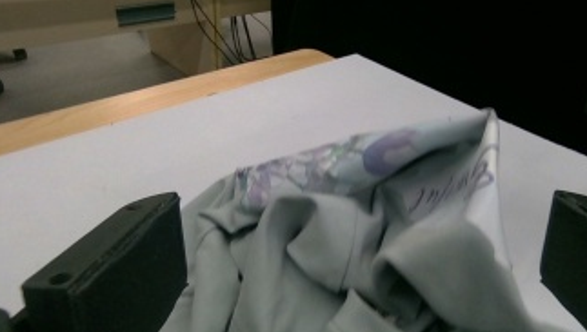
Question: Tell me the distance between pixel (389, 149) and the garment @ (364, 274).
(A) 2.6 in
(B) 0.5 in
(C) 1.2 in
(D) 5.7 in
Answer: A

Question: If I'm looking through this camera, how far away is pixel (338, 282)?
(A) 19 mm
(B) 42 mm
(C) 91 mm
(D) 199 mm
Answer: D

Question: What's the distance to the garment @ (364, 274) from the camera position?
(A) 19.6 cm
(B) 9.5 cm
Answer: A

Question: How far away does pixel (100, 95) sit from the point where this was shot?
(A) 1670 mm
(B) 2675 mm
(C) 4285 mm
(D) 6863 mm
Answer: A

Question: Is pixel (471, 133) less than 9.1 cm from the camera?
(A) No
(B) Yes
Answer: A

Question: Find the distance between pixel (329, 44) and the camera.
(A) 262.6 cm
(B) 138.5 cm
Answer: B

